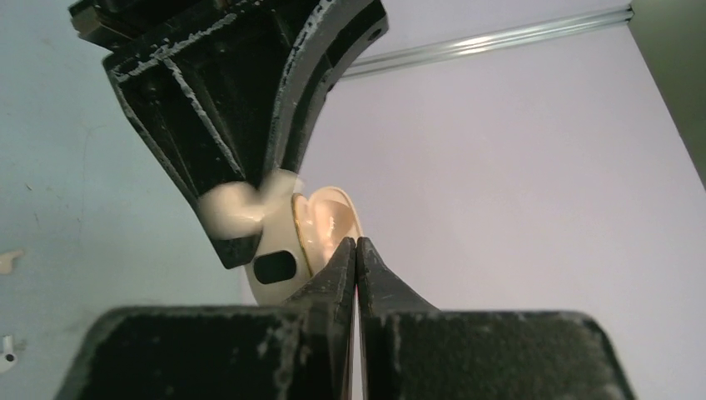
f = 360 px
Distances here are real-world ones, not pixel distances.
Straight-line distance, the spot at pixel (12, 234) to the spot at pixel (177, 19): 360 millimeters.
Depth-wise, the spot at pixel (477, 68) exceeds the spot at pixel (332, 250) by 662 millimeters.
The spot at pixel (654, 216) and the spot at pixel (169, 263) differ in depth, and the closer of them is the spot at pixel (169, 263).
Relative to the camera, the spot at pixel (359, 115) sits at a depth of 838 millimeters.
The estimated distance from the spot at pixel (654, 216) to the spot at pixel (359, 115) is 615 millimeters.
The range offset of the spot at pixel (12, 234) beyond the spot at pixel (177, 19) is 221 millimeters.
